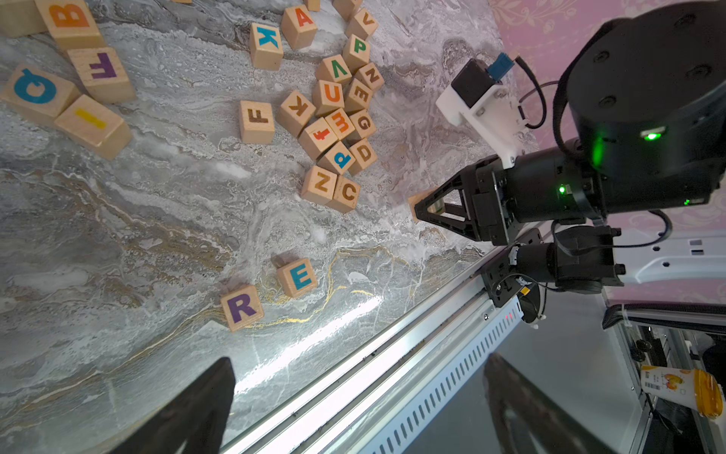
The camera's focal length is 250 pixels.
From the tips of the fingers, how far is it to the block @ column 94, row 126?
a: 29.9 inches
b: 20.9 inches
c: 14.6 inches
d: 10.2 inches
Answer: d: 10.2 inches
